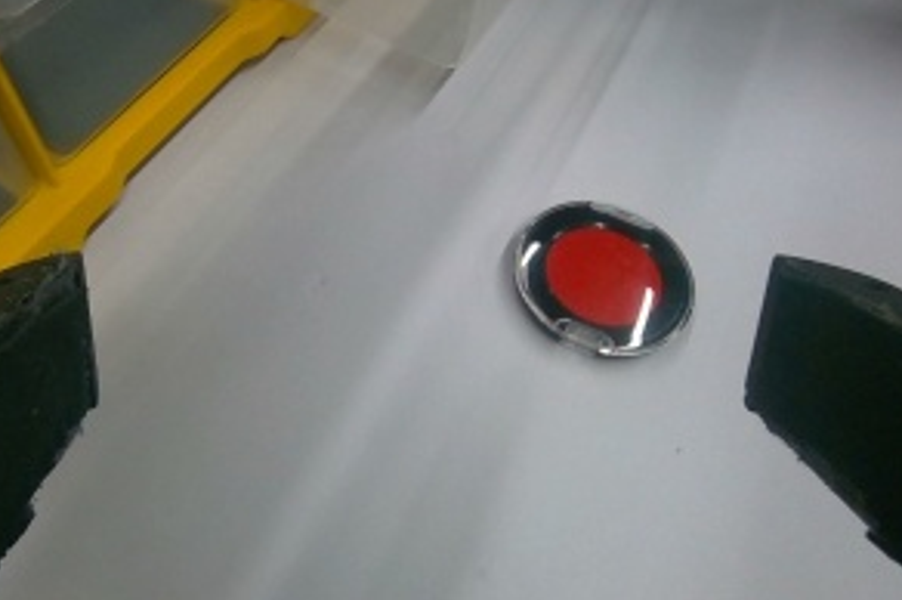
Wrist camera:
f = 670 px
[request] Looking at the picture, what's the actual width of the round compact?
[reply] 0.060 m
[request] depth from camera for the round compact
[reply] 0.234 m
